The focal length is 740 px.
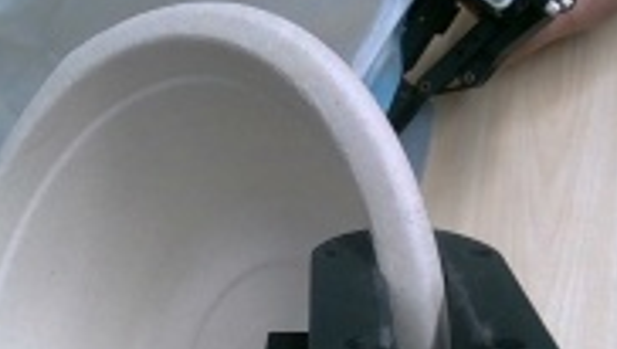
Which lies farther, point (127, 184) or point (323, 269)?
point (127, 184)

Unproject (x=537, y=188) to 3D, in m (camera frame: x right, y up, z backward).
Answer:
(0.123, -0.008, -0.392)

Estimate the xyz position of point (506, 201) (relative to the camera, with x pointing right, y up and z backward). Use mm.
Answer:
(106, -15, -390)

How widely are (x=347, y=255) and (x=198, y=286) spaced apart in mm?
105

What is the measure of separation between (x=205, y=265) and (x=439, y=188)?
22.7 centimetres

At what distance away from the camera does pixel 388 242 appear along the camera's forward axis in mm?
94

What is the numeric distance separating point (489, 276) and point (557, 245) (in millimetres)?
301

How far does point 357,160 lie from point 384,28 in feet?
0.670

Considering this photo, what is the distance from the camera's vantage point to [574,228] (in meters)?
0.378

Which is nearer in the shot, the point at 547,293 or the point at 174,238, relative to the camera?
the point at 174,238

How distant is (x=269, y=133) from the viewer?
0.572 ft

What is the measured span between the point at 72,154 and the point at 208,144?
3.5 cm

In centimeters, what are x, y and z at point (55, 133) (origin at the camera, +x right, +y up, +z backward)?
(-6.2, 1.0, -18.5)

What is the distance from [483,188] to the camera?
0.396 meters

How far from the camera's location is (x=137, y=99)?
0.596 feet

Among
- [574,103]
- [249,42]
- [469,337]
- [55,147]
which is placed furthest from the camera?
[574,103]

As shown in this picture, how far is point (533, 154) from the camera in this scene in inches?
15.92

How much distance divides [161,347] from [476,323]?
13.3cm

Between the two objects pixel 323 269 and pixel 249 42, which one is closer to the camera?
pixel 323 269

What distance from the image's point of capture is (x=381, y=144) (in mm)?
99

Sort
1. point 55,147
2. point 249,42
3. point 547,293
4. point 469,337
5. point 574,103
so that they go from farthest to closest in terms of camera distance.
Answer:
point 574,103
point 547,293
point 55,147
point 249,42
point 469,337

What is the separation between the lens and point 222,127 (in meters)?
0.180

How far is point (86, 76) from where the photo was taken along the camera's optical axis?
0.176m
